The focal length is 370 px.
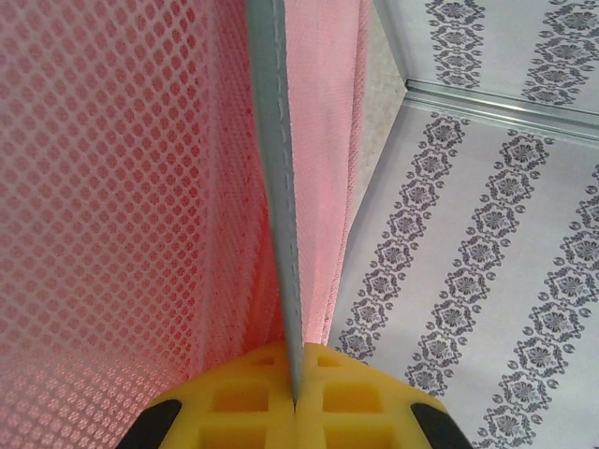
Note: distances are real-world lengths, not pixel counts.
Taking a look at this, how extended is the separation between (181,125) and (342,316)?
0.659 meters

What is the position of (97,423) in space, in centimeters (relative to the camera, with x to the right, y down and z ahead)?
(-5.1, 5.1, 9.6)

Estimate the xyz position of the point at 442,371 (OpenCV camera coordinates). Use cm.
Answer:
(25.4, 24.6, 62.3)

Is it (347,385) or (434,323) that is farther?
(434,323)

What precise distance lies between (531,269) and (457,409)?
0.260 meters

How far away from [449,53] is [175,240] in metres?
0.579

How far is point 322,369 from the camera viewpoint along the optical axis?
2.96 inches

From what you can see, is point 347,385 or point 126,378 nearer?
point 347,385

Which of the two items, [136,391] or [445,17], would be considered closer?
[136,391]

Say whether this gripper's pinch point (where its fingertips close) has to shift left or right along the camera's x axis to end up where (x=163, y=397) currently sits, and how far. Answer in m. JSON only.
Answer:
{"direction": "left", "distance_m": 0.024}

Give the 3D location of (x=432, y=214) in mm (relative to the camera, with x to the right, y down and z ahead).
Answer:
(250, -23, 660)

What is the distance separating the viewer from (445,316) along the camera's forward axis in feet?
2.073

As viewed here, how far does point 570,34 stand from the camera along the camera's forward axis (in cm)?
41.5

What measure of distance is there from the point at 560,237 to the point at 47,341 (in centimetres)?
68.4

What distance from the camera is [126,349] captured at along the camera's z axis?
3.81 inches

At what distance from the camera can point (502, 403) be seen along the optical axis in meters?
0.582

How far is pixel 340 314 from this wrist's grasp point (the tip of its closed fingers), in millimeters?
635

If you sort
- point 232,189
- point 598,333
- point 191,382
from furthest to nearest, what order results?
point 598,333, point 232,189, point 191,382

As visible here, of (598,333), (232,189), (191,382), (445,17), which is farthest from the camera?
(598,333)

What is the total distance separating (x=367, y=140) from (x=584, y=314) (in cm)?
42.0

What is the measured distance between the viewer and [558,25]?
41.1 cm

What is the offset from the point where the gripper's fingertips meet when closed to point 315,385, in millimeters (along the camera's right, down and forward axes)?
(3, -4, -24)

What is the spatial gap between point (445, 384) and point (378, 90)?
1.613ft

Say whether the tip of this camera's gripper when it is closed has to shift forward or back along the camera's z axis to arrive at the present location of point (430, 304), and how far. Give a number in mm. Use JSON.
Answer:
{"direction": "forward", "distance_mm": 550}

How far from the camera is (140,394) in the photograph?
0.331ft

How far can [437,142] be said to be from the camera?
66.9 cm

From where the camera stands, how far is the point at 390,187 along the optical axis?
0.695 m
